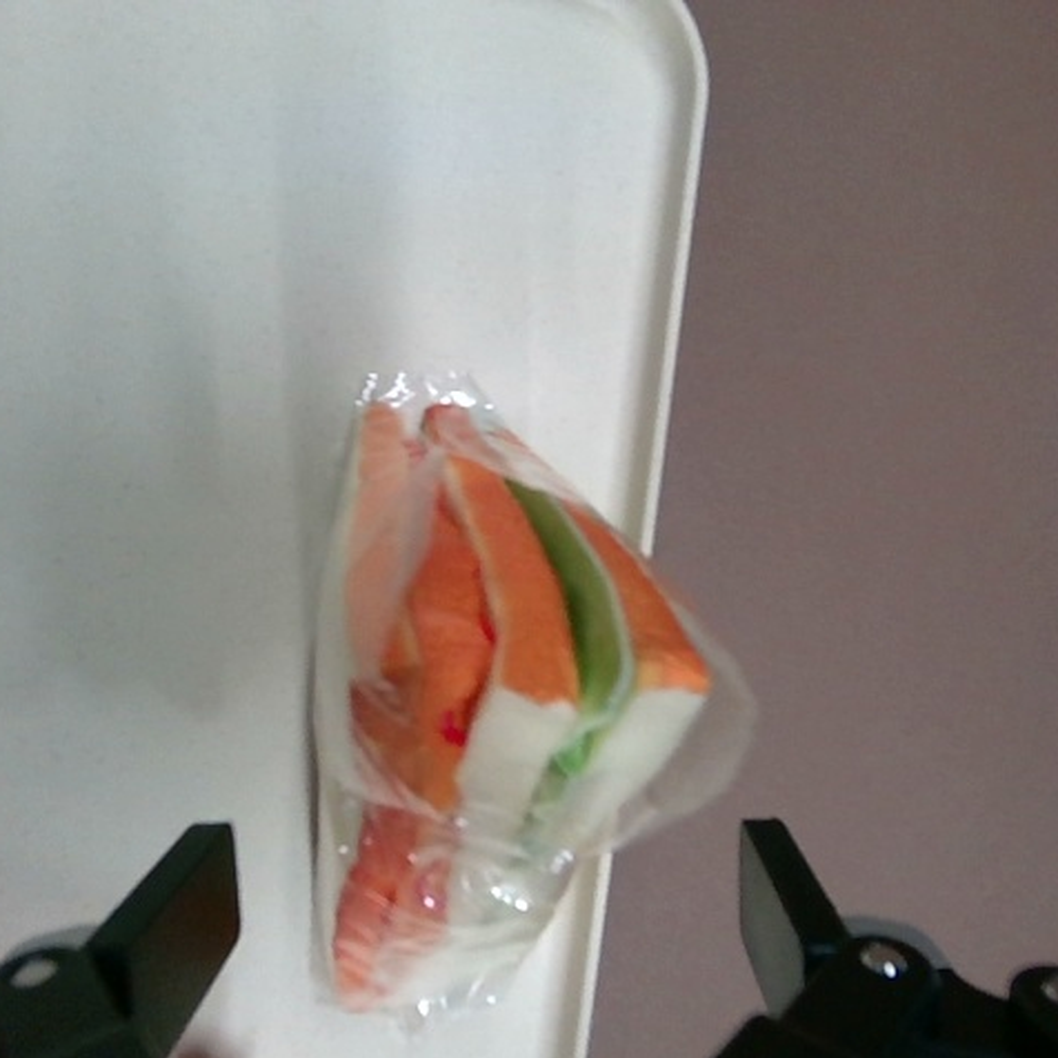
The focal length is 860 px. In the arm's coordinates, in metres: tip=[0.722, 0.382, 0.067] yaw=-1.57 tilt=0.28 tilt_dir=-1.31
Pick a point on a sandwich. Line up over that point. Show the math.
Sandwich: pixel (494, 734)
Where the gripper would land: (496, 828)
Error right in the picture ~ -0.005 m
Error up in the picture ~ 0.025 m
Picture right, in the arm's axes = (cos(yaw), sin(yaw)) = (cos(-1.57), sin(-1.57)) = (0.001, -1.000)
Picture up, in the arm's axes = (-sin(yaw), cos(yaw)) = (1.000, 0.001)
Move = error right * picture right + error up * picture up = -0.005 * (0.001, -1.000) + 0.025 * (1.000, 0.001) = (0.025, 0.005) m
Target = tip + move = (0.722, 0.382) + (0.025, 0.005) = (0.747, 0.387) m
Distance to move = sqrt(0.025**2 + 0.005**2) = 0.025 m
Lined up before the move (within 0.02 m)? 0.025 >= 0.02, so no
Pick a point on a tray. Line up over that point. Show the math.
Tray: pixel (98, 332)
Where the gripper would land: (496, 828)
Error right in the picture ~ -0.076 m
Error up in the picture ~ 0.099 m
Picture right, in the arm's axes = (cos(yaw), sin(yaw)) = (cos(-1.57), sin(-1.57)) = (0.001, -1.000)
Picture up, in the arm's axes = (-sin(yaw), cos(yaw)) = (1.000, 0.001)
Move = error right * picture right + error up * picture up = -0.076 * (0.001, -1.000) + 0.099 * (1.000, 0.001) = (0.099, 0.076) m
Target = tip + move = (0.722, 0.382) + (0.099, 0.076) = (0.821, 0.458) m
Distance to move = sqrt(0.099**2 + 0.076**2) = 0.125 m
Lined up before the move (within 0.02 m)? 0.125 >= 0.02, so no
